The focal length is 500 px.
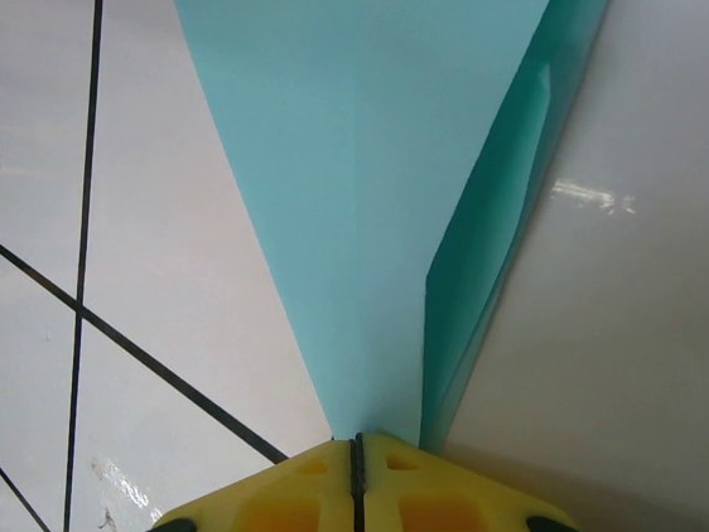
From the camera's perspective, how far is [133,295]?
0.438 feet

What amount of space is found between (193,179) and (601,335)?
0.089m

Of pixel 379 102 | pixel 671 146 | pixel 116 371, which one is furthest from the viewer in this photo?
pixel 116 371

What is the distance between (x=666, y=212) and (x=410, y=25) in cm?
4.6

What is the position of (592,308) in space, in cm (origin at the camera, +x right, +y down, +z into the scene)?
(3.3, 0.6, 6.9)

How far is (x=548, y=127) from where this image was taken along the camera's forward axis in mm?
69

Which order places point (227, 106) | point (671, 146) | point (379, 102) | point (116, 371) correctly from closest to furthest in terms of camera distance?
point (671, 146)
point (379, 102)
point (227, 106)
point (116, 371)

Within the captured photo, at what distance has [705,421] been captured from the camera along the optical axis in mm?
63

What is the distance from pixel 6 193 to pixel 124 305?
0.077m

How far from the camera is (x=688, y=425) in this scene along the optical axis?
0.209 feet

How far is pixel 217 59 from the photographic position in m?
0.105

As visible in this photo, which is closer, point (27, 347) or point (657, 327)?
point (657, 327)

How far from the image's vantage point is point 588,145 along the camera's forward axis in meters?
0.068

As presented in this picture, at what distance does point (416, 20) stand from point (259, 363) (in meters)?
0.073

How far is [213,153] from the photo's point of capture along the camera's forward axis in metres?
0.110

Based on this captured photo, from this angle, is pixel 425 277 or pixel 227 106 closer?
pixel 425 277

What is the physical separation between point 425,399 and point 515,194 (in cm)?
3.7

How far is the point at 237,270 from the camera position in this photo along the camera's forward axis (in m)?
0.109

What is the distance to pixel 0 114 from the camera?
0.167 meters

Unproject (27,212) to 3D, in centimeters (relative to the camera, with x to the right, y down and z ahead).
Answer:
(-10.9, -1.8, 16.5)

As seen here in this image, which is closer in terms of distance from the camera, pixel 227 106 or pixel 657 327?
pixel 657 327

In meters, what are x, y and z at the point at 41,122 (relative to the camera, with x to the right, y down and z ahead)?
(-0.096, -0.044, 0.152)

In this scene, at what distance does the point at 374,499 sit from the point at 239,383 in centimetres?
5.5
